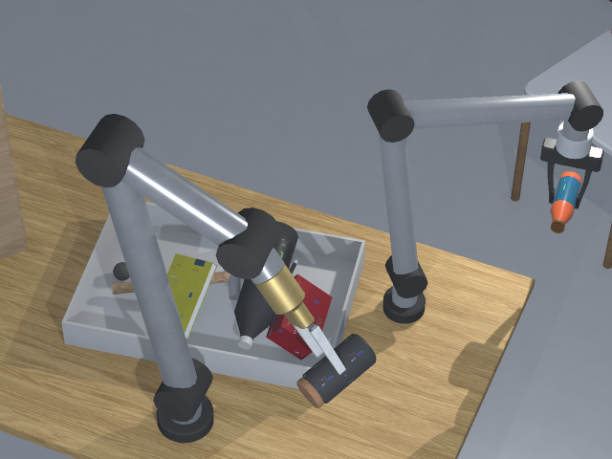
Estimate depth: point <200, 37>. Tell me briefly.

Estimated at 5.73 m.

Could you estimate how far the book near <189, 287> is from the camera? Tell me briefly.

About 3.68 m from the camera.

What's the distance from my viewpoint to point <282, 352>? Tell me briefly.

The camera is 3.70 m from point <282, 352>.

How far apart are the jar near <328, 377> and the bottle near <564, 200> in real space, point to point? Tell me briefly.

0.79 m or so.

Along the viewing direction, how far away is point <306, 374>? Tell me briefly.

Around 3.22 m.

